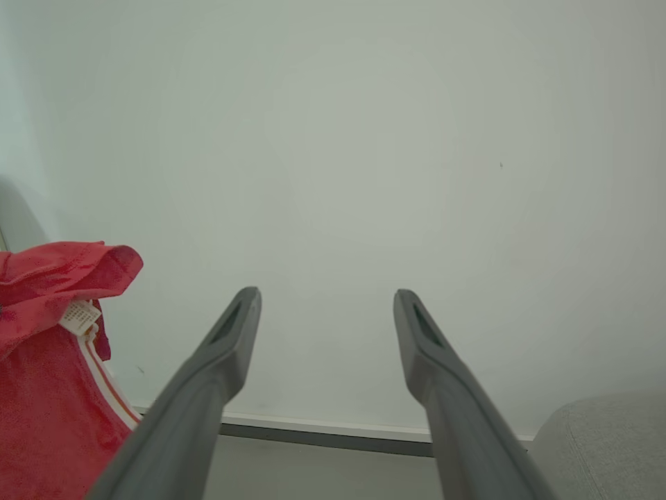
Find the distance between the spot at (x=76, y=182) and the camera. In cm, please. 79.3
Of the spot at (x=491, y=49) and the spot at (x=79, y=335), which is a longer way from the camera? spot at (x=491, y=49)
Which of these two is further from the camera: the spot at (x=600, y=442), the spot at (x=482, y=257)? spot at (x=482, y=257)
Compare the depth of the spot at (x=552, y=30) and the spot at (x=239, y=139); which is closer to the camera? spot at (x=552, y=30)
